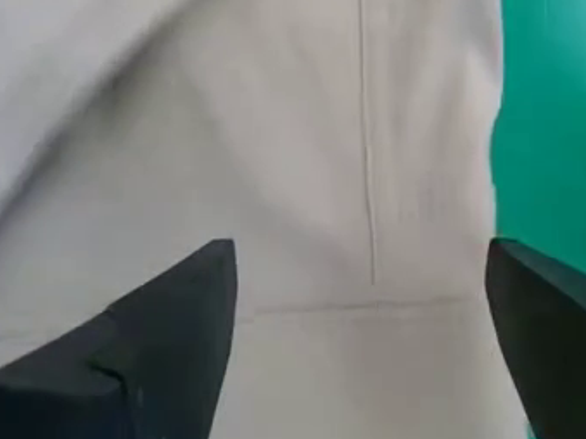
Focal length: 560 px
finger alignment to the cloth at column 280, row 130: 1.8 cm to the left; 1.7 cm up.
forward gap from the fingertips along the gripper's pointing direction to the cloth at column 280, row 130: 4.8 cm.
